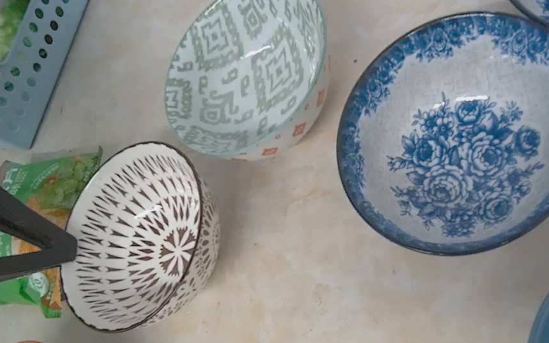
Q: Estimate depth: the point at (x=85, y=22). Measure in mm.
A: 505
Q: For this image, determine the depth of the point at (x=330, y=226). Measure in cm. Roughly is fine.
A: 27
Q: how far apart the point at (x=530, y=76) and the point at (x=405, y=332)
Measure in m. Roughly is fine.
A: 0.14
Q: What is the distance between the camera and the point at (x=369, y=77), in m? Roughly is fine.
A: 0.24
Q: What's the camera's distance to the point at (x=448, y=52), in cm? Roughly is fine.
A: 24
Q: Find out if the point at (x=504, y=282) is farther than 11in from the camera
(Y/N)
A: N
